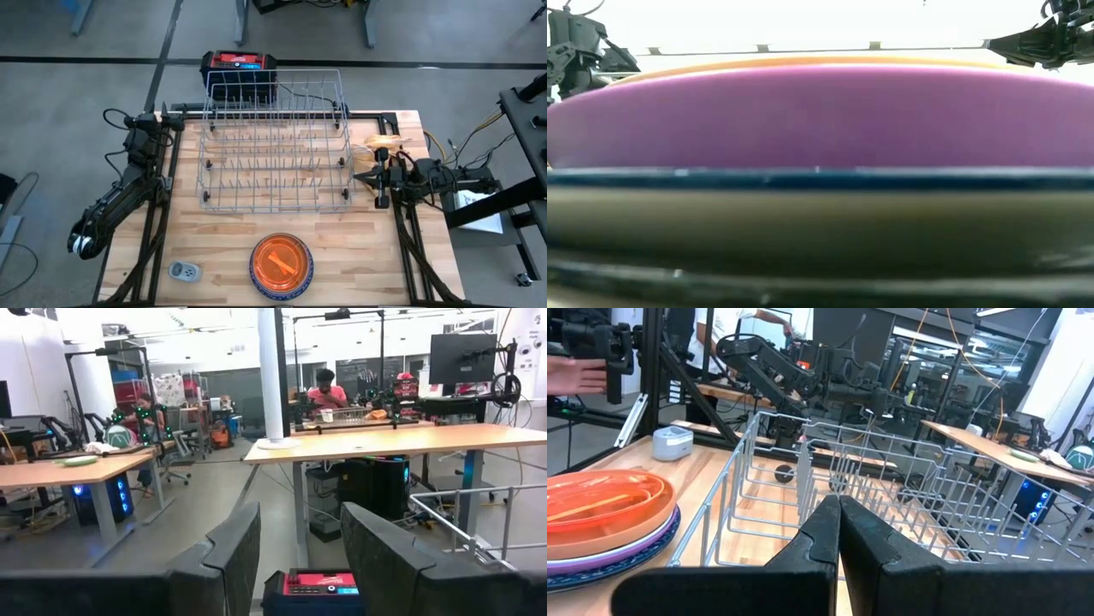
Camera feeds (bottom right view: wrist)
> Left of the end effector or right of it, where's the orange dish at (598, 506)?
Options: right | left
left
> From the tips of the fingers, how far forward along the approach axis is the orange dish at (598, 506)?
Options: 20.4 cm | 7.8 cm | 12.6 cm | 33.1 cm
20.4 cm
